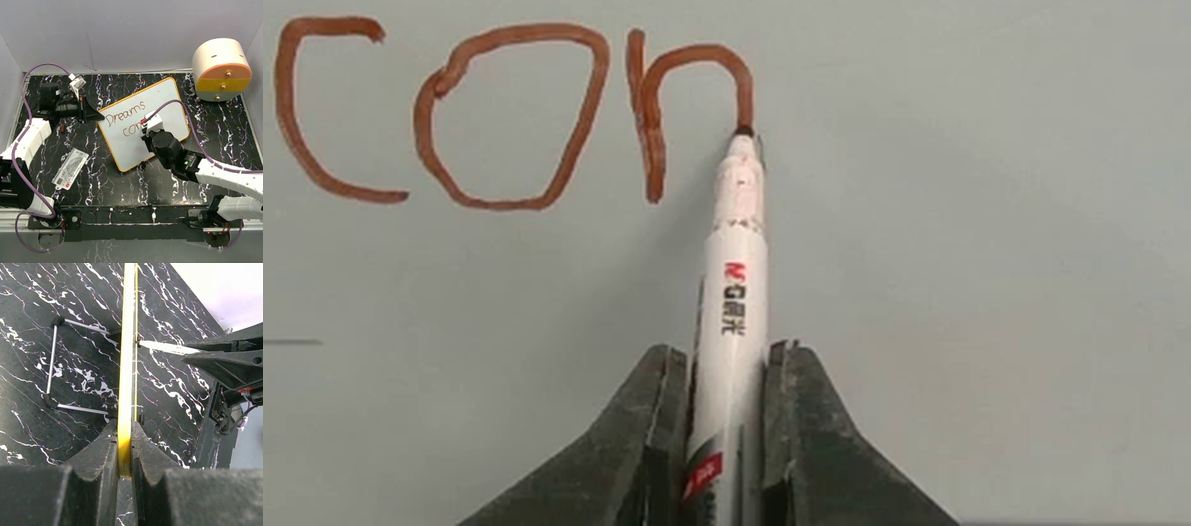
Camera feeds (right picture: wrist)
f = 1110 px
Next, the distance between the point at column 743, row 182 and the white marker at column 733, row 269.
=> ~26 millimetres.
How far from the camera would you say the point at column 360, row 343 is?
=> ~217 millimetres.
distance from camera to the white marker at column 733, row 269?
=> ~153 millimetres.
